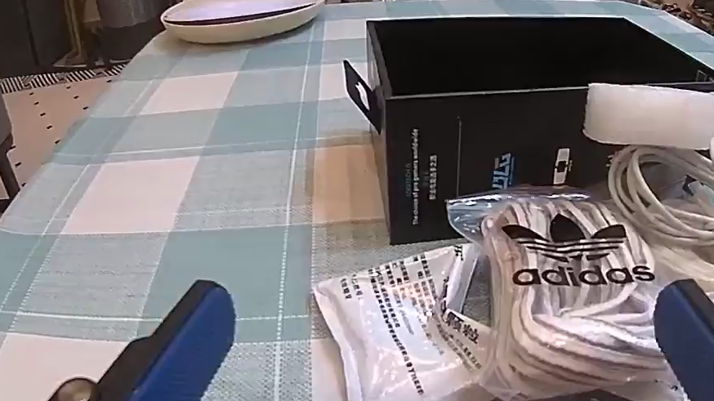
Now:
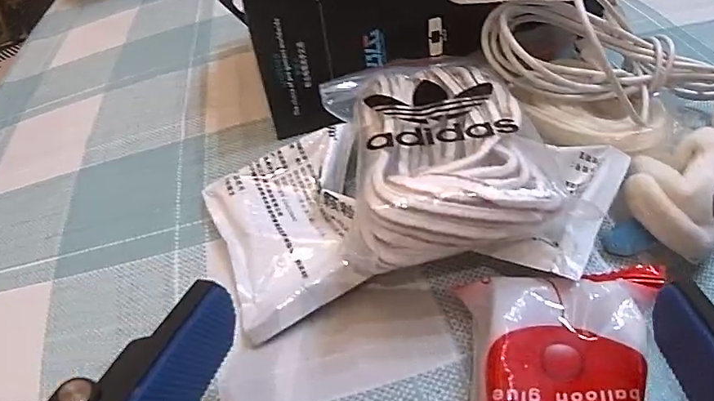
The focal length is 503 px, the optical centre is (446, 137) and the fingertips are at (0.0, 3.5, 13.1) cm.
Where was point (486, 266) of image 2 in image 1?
out of view
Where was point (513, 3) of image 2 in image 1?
[646, 146]
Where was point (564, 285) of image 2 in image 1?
out of view
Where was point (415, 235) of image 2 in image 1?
[556, 373]
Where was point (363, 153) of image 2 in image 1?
[505, 284]
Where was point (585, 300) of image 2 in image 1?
out of view
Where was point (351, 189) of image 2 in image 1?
[479, 314]
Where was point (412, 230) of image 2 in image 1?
[555, 369]
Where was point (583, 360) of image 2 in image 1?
out of view
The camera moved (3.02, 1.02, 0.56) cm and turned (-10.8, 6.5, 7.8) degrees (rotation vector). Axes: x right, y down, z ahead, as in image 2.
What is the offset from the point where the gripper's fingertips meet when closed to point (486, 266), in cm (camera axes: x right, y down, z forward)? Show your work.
In image 1: out of view, so can't triangulate
Depth ≈ 16.6 cm
Right of the camera = (x - centre x) * depth / focal length = (486 - 446) * 16.6 / 503 = 1.3 cm
Down from the camera = (y - centre y) * depth / focal length = (266 - 137) * 16.6 / 503 = 4.3 cm
From the fingertips = (right, down, depth) - fingertips = (1.3, 4.3, 16.6) - (0.0, 3.5, 13.1) = (1.3, 0.8, 3.5) cm
Between the fingers? no
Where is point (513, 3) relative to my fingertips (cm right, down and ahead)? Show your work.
In image 1: (646, 146)
Lens distortion: too large to triangulate
Depth ≈ 20.2 cm
Right of the camera ≈ 2.8 cm
Down from the camera ≈ -5.6 cm
From the fingertips = (right, down, depth) - fingertips = (2.8, -5.6, 20.2) - (0.0, 3.5, 13.1) = (2.8, -9.1, 7.1) cm
Between the fingers? no
